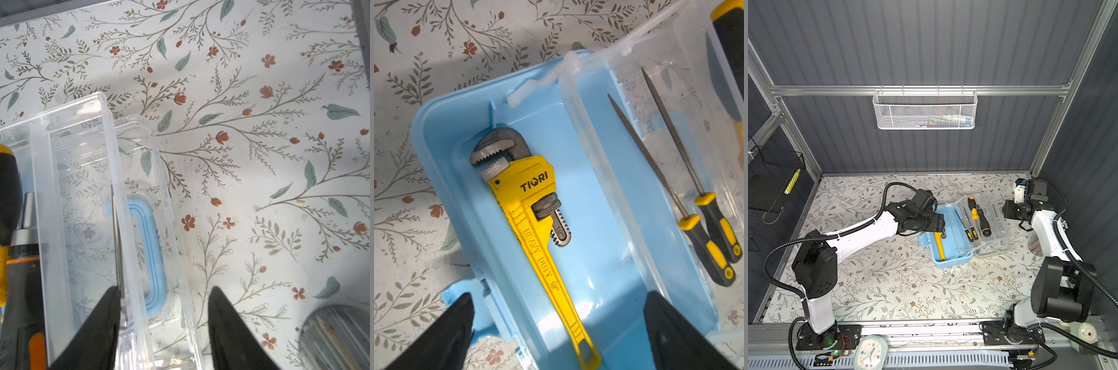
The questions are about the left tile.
**Question:** Tell me how far into the scene the point at x=161, y=245 sits, measured from the camera. Use centimeters.
**Answer:** 24.7 cm

**Question:** Hey, which is nearer the camera, the point at x=12, y=33 or the point at x=289, y=110?
**Answer:** The point at x=289, y=110

**Question:** is the point at x=324, y=168 more distant from the lens than the point at x=52, y=90
Write 1 for yes and 0 for no.
**Answer:** 0

**Question:** How far is it from the point at x=324, y=168 over to the point at x=52, y=90, in centimeters?
**Answer:** 37.7 cm

